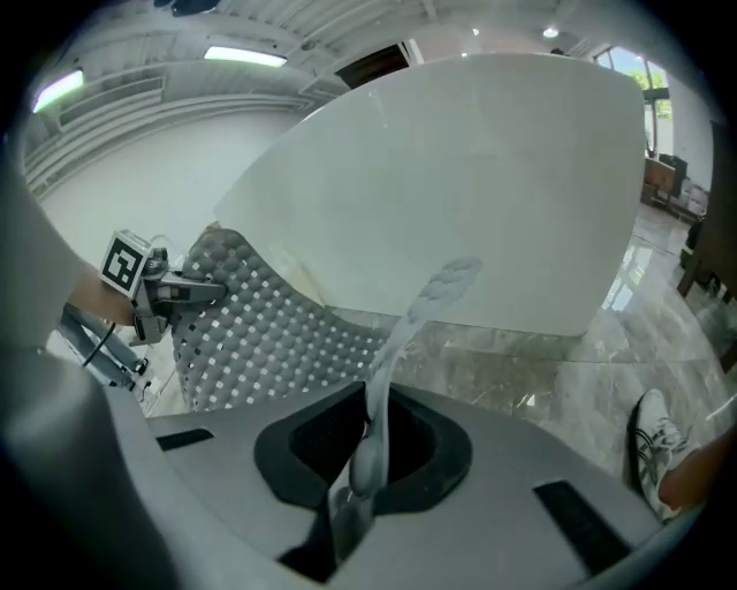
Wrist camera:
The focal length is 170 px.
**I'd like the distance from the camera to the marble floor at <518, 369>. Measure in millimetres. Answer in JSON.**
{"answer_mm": 302}

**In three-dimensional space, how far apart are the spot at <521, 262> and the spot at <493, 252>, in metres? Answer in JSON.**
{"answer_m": 0.060}

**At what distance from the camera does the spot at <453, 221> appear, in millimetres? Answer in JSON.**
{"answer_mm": 286}

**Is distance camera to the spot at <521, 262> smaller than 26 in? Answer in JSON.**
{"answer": true}

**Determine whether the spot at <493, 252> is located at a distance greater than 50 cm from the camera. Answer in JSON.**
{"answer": false}

